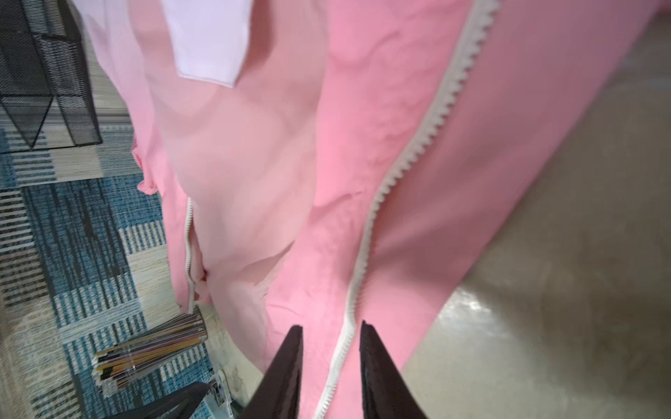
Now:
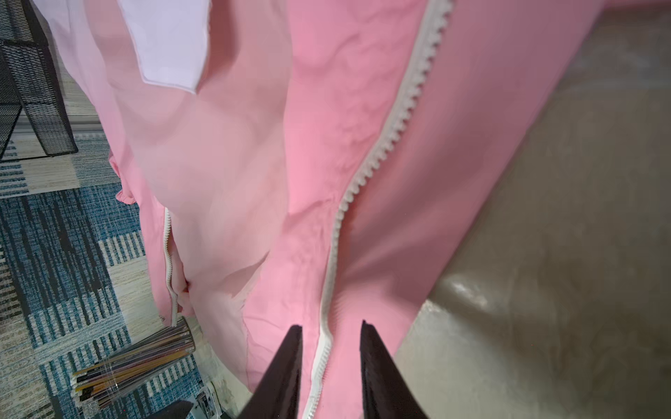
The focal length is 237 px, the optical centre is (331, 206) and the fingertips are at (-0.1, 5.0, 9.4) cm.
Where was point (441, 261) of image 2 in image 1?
[473, 253]
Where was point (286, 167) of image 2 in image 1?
[316, 160]
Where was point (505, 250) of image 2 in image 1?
[539, 244]
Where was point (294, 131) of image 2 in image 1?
[327, 125]
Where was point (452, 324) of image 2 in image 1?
[479, 317]
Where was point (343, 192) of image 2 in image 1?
[377, 185]
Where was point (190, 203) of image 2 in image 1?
[216, 193]
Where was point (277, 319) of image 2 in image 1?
[299, 308]
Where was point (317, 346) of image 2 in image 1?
[339, 335]
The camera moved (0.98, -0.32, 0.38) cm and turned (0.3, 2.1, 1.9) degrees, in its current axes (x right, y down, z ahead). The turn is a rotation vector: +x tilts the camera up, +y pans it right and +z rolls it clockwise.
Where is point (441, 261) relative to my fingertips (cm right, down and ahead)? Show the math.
Same point in image 1: (473, 253)
Lens distortion: small
Without the rotation = (473, 253) rotated by (-0.3, -2.1, -1.9) degrees = (463, 249)
Disparity in x = 463 - 441 = 22 px
Pixels from centre = 463 - 331 = 132 px
Depth = (focal length × move right - pixels from centre × move ahead) / disparity = (237 × 0.98 - 132 × 0.38) / 22 = (232.26 - 50.16) / 22 = 182.1 / 22 = 8.3 cm
Right of the camera = (x - centre x) × depth / focal length = (441 - 331) × 8.3 / 237 = 3.9 cm
Down from the camera = (y - centre y) × depth / focal length = (261 - 206) × 8.3 / 237 = 1.9 cm
From the fingertips = (right, down, depth) - fingertips = (3.9, 1.9, 8.3) - (-0.1, 5.0, 9.4) = (4.0, -3.1, -1.1) cm
Is that point where the fingertips would close? no
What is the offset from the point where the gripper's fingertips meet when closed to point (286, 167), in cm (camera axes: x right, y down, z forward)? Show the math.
Same point in image 1: (316, 160)
Lens distortion: small
Without the rotation = (316, 160) rotated by (-0.3, -2.1, -1.9) degrees = (306, 162)
Disparity in x = 306 - 286 = 20 px
Pixels from centre = 306 - 331 = -25 px
Depth = (focal length × move right - pixels from centre × move ahead) / disparity = (237 × 0.98 - (-25) × 0.38) / 20 = (232.26 - (-9.5)) / 20 = 241.76 / 20 = 12.1 cm
Right of the camera = (x - centre x) × depth / focal length = (286 - 331) × 12.1 / 237 = -2.3 cm
Down from the camera = (y - centre y) × depth / focal length = (167 - 206) × 12.1 / 237 = -2.0 cm
From the fingertips = (right, down, depth) - fingertips = (-2.3, -2.0, 12.1) - (-0.1, 5.0, 9.4) = (-2.2, -7.0, 2.7) cm
Is that point where the fingertips would close? no
